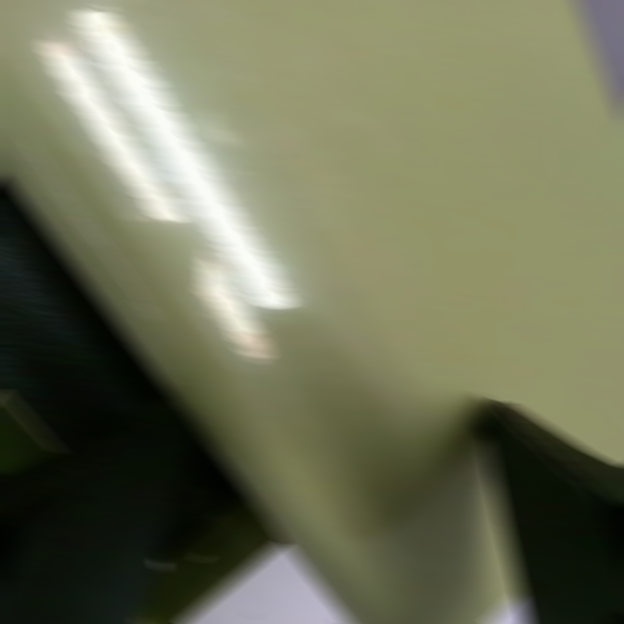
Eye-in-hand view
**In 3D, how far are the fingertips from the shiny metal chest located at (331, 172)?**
62 mm

